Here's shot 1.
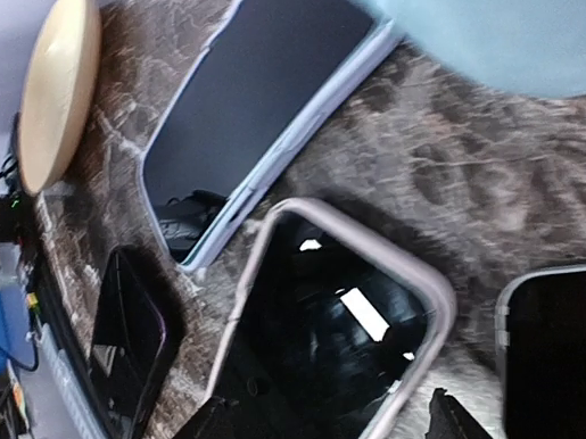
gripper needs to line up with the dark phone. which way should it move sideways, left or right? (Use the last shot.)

left

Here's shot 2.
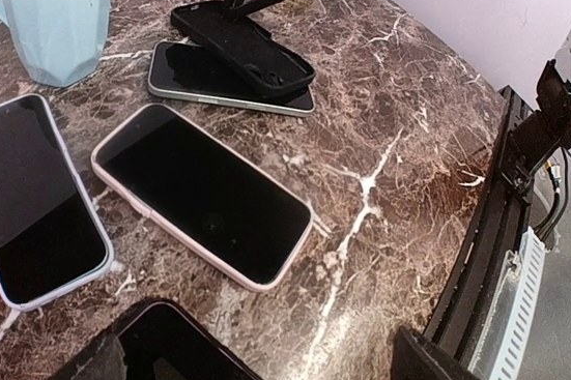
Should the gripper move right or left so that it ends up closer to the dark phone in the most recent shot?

left

